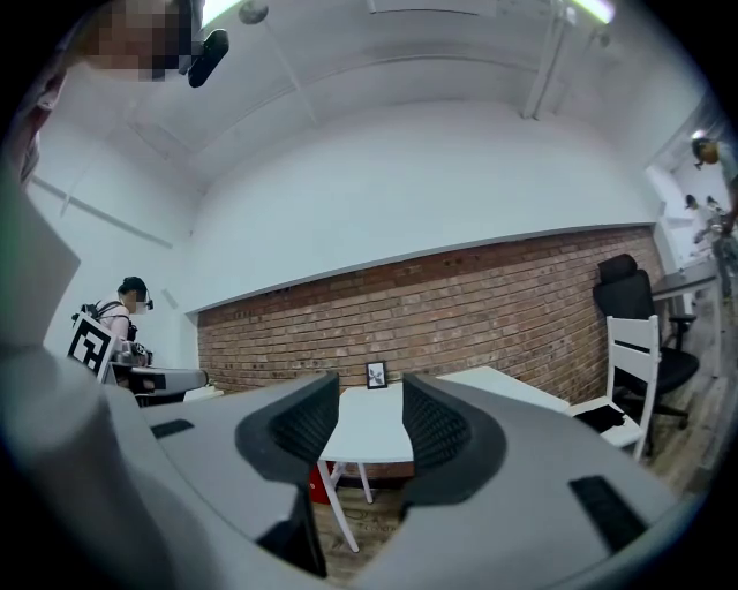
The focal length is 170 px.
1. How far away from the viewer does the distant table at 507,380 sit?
Roughly 0.560 meters
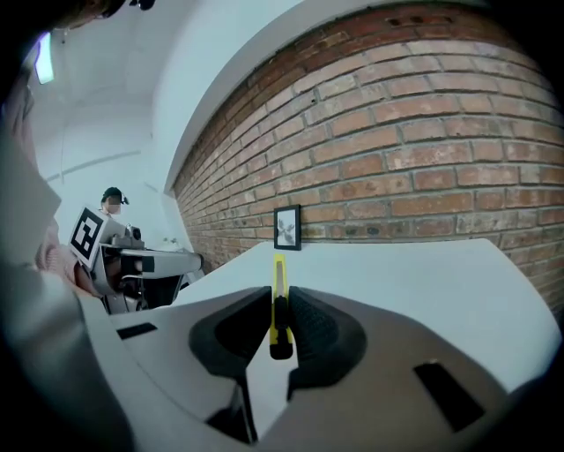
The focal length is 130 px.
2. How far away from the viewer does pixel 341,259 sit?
Roughly 0.323 meters
